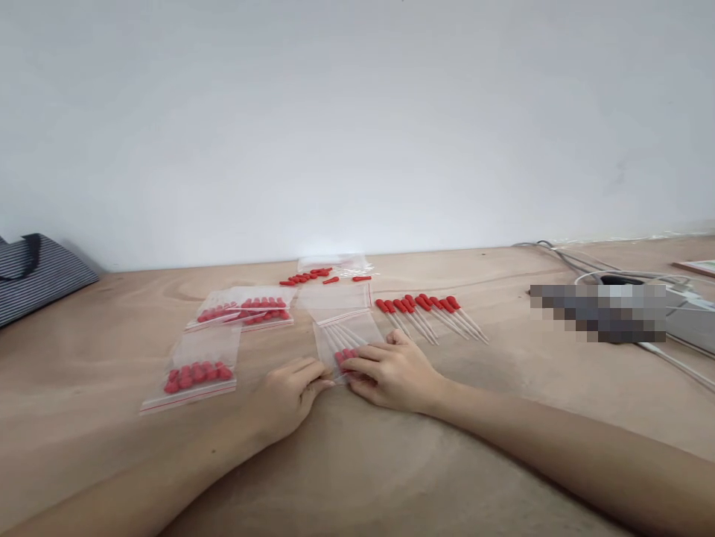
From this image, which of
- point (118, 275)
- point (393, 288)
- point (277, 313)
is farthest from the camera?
point (118, 275)

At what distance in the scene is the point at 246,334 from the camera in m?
0.355

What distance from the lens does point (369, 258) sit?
0.630m

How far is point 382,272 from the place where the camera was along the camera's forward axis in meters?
0.561

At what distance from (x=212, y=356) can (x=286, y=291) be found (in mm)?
199

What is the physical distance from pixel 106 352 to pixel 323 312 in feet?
1.129

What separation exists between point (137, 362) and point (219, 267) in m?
0.334

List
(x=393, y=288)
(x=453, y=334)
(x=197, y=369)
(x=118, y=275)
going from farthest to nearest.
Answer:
(x=118, y=275) → (x=393, y=288) → (x=453, y=334) → (x=197, y=369)

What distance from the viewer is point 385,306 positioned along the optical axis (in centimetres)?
42.8

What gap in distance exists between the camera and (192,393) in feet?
0.869

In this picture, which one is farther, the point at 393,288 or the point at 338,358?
the point at 393,288

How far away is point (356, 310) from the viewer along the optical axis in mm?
416

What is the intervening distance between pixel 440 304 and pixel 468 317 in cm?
5.2

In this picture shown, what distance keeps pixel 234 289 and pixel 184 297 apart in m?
0.102

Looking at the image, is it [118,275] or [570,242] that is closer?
[118,275]

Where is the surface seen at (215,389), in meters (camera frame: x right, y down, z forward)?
(-0.169, 0.191, 0.269)

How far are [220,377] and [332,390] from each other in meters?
0.142

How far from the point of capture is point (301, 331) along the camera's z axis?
0.365m

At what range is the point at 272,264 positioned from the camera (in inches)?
23.32

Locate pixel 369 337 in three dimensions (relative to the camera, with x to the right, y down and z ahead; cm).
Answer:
(1.8, 13.8, 35.2)

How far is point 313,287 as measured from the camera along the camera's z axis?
500mm

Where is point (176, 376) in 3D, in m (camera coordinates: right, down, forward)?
(-0.229, 0.183, 0.284)
